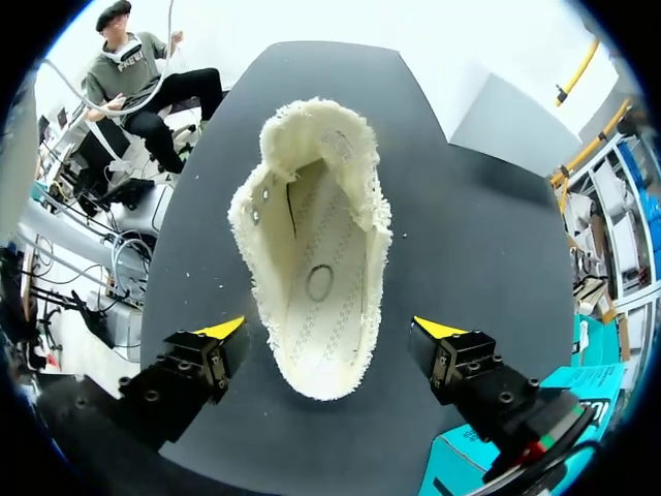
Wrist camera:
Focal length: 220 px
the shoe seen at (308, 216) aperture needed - 8 cm
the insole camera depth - 18 cm
